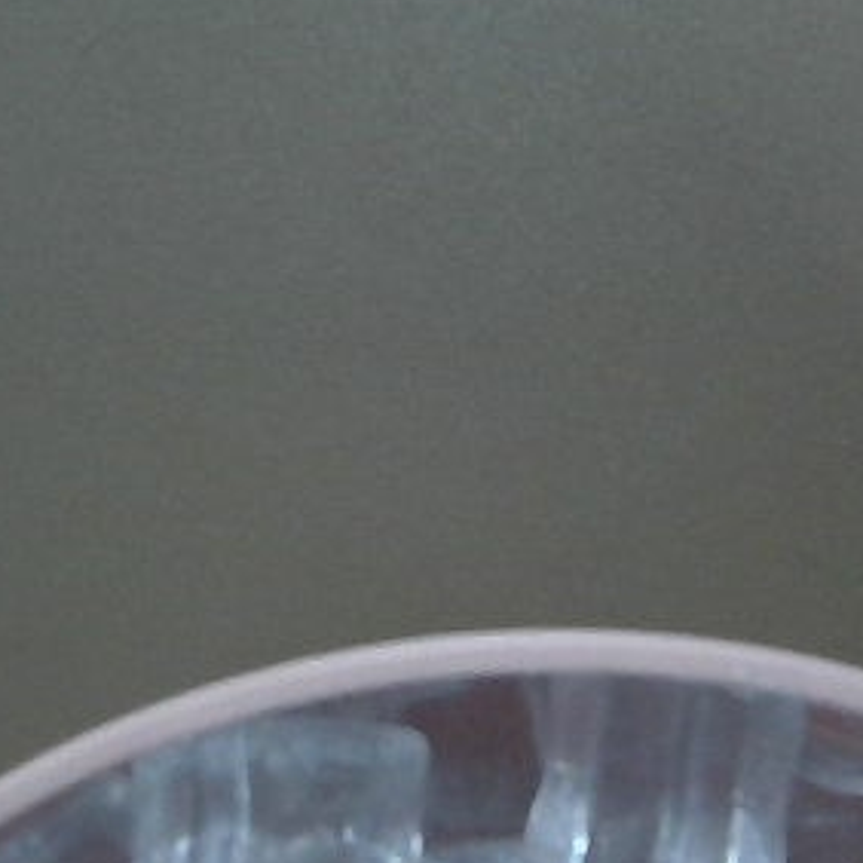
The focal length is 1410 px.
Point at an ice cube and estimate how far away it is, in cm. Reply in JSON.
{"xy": [662, 794], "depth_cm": 15.0}
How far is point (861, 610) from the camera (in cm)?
22.2
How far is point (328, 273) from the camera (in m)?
0.221
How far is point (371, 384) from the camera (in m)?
0.222
